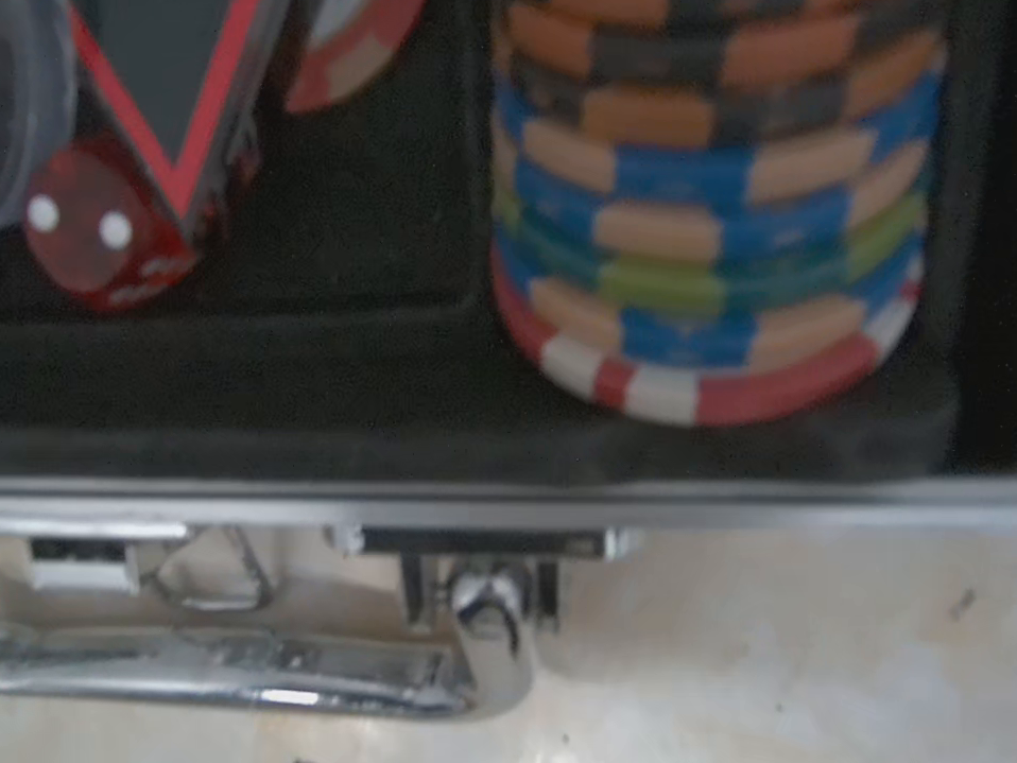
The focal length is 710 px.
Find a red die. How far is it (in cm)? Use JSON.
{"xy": [91, 235], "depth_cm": 8.8}
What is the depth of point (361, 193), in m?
0.095
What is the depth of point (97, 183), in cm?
8.6
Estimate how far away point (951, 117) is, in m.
0.072
